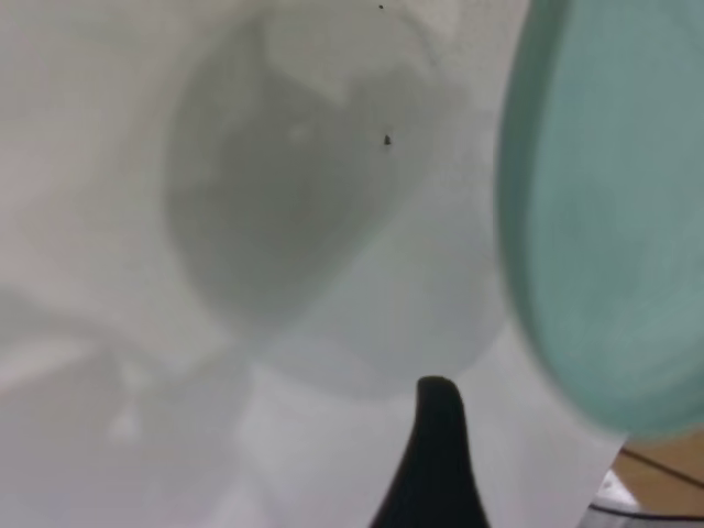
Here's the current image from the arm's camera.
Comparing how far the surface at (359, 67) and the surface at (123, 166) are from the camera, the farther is the surface at (359, 67).
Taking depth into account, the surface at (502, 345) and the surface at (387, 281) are 0.080 m apart.
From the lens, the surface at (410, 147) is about 0.327 m away.
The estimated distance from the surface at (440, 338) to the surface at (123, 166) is 0.166 m.
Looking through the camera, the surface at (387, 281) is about 0.316 m away.
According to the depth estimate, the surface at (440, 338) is 0.331 m from the camera.
